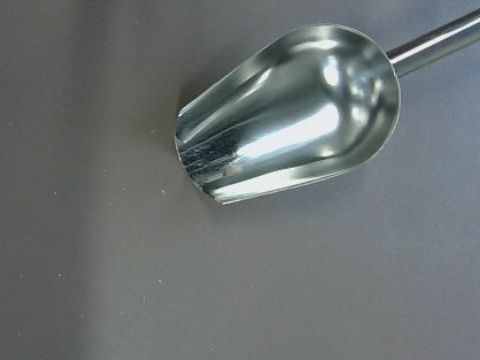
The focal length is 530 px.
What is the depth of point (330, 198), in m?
0.382
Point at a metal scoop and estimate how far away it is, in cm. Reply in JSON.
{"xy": [309, 107], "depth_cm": 35.2}
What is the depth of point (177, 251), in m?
0.378
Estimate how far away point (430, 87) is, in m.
0.383
